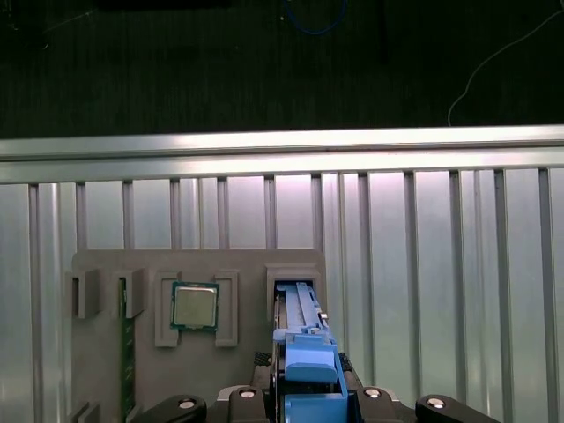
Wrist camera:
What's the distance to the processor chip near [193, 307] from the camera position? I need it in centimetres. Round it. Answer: 27 centimetres
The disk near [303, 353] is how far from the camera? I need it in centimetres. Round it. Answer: 13 centimetres
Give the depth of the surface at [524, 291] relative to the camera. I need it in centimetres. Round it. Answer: 30 centimetres
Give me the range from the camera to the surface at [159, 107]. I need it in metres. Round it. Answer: 1.09 metres
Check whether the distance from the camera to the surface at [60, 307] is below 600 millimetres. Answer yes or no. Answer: yes
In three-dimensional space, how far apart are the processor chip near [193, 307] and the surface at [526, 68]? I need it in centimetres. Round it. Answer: 136 centimetres
